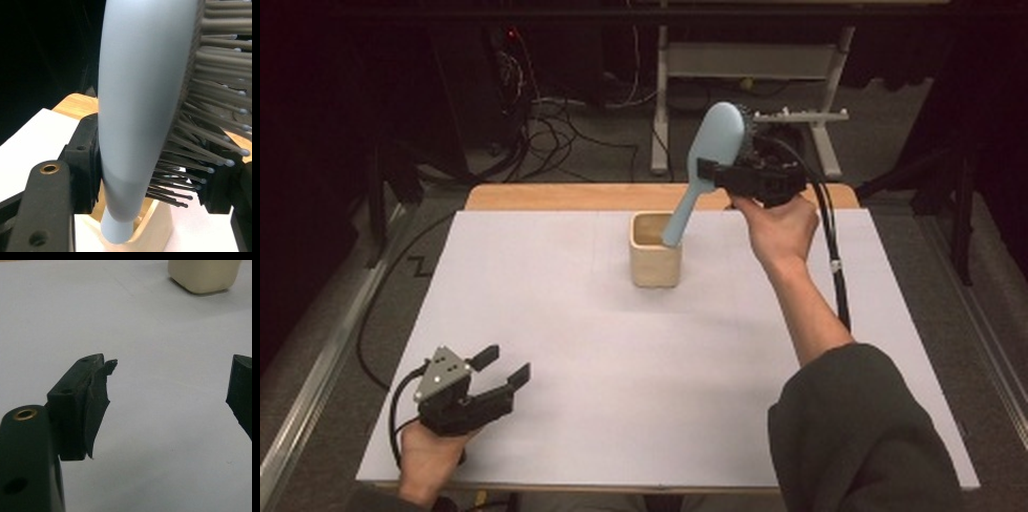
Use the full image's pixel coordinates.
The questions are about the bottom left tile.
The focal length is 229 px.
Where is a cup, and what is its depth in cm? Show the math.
Location: (204, 276)
Edge pixels: (170, 277), (235, 277)
Size in the image = 235 − 170 = 65 px
True size ≈ 9.0 cm
Distance from the camera = focal length × true size / size in the image = 229 × 9.0 / 65 = 31.7 cm
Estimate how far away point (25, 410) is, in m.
0.076
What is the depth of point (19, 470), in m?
0.055
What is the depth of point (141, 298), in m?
0.294
